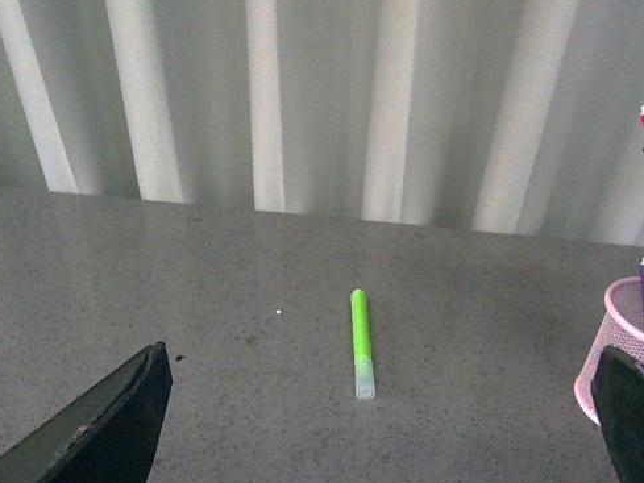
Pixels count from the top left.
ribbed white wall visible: yes
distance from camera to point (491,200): 66.7 centimeters
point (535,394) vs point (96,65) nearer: point (535,394)
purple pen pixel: purple pen not found
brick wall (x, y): not in frame
